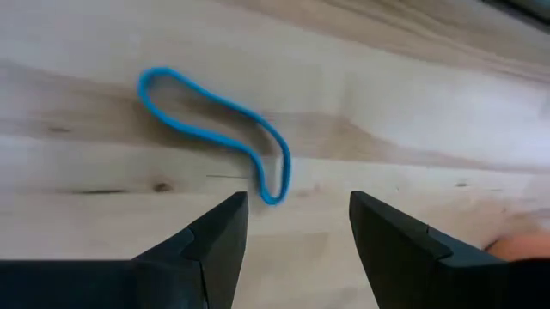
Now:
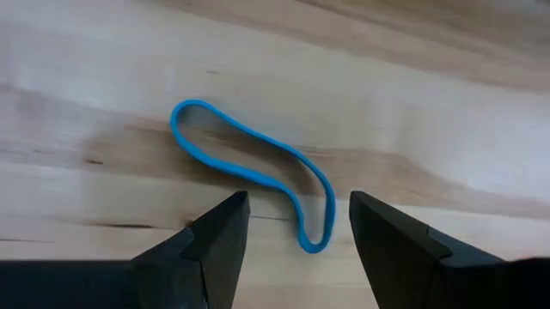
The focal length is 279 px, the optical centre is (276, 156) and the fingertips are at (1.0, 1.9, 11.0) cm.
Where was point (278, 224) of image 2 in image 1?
[240, 182]
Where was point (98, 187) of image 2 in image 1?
[65, 154]
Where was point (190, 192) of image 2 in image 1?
[158, 156]
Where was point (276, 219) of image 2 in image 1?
[238, 177]
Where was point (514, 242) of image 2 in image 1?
[430, 187]
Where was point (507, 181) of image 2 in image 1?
[426, 138]
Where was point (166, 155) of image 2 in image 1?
[133, 122]
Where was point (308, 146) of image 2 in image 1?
[265, 111]
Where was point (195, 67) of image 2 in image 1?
[160, 37]
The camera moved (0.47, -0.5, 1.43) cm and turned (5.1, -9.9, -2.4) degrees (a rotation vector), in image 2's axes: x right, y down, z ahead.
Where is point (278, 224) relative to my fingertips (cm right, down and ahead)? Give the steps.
Match in image 1: (240, 182)
Lens distortion: small
Corrected for the turn = (240, 182) rotated by (-5.1, 9.9, 2.4) degrees = (287, 207)
Disparity in y = 207 − 224 = -17 px
Pixels from centre = 207 − 156 = 51 px
Depth = (focal length × move down − pixels from centre × move ahead) / disparity = (279 × (-0.5) − 51 × 1.43) / (-17) = (-139.5 − 72.93) / (-17) = -212.43 / (-17) = 12.5 cm
Right of the camera = (x − centre x) × depth / focal length = (278 − 276) × 12.5 / 279 = 0.1 cm
Down from the camera = (y − centre y) × depth / focal length = (224 − 156) × 12.5 / 279 = 3.0 cm
Offset = (right, down, depth) − fingertips = (0.1, 3.0, 12.5) − (1.0, 1.9, 11.0) = (-0.9, 1.1, 1.5) cm
Between the fingers? maybe
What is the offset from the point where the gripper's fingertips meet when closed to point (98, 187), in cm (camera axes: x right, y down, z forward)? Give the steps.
Match in image 1: (65, 154)
Lens distortion: small
Corrected for the turn = (65, 154) rotated by (-5.1, 9.9, 2.4) degrees = (132, 171)
Disparity in x = 132 − 98 = 34 px
Pixels from centre = 132 − 276 = -144 px
Depth = (focal length × move right − pixels from centre × move ahead) / disparity = (279 × 0.47 − (-144) × 1.43) / 34 = (131.13 − (-205.92)) / 34 = 337.05 / 34 = 9.9 cm
Right of the camera = (x − centre x) × depth / focal length = (98 − 276) × 9.9 / 279 = -6.3 cm
Down from the camera = (y − centre y) × depth / focal length = (187 − 156) × 9.9 / 279 = 1.1 cm
Offset = (right, down, depth) − fingertips = (-6.3, 1.1, 9.9) − (1.0, 1.9, 11.0) = (-7.3, -0.8, -1.1) cm
Between the fingers? no
